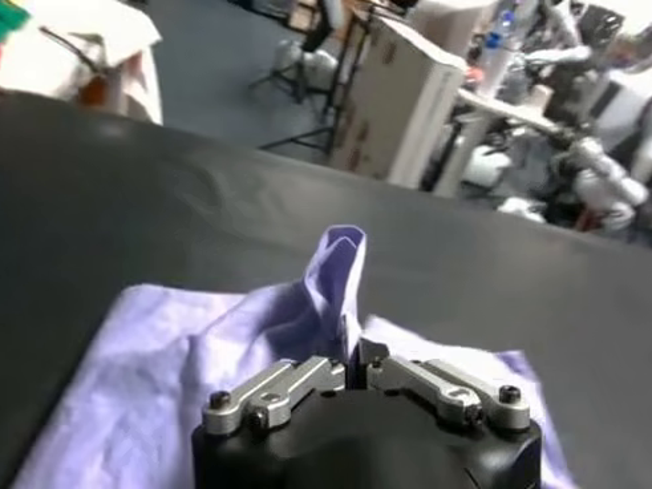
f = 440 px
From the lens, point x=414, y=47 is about 1344 mm away.
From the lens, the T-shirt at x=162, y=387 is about 260 mm away.
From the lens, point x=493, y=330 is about 443 mm away.
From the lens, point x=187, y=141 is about 553 mm away.
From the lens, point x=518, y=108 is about 1444 mm away.
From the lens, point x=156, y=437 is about 237 mm away.
